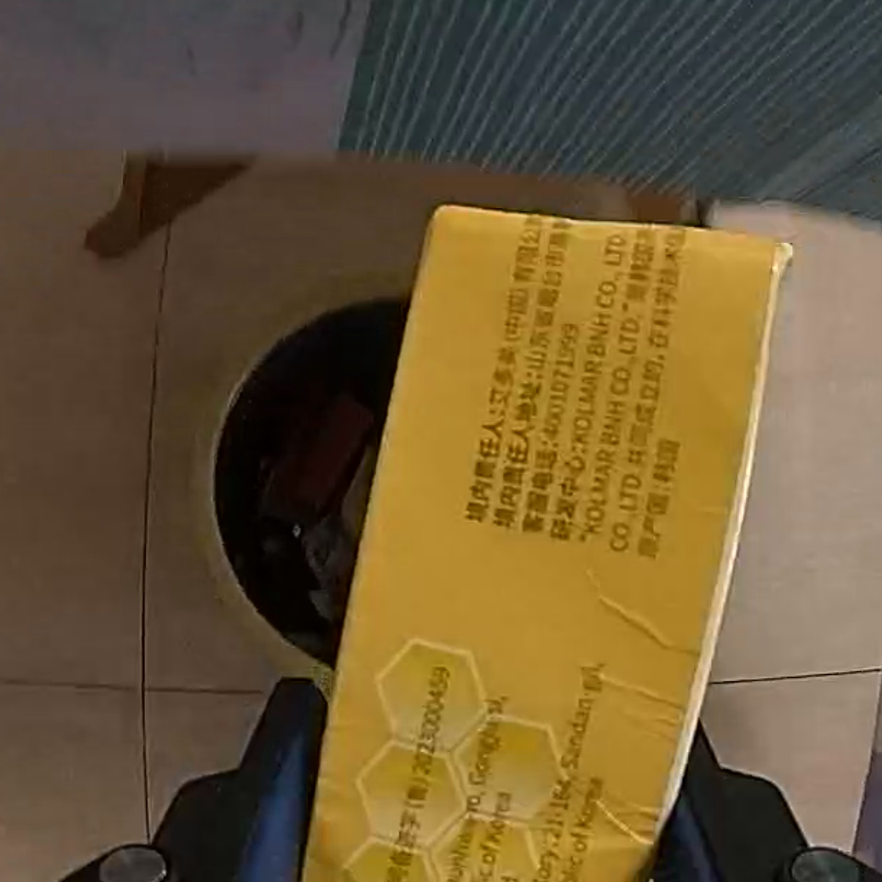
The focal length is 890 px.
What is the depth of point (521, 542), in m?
0.087
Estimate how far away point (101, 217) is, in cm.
64.8
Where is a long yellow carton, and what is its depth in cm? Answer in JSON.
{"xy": [560, 485], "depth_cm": 8.7}
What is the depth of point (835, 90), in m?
0.164
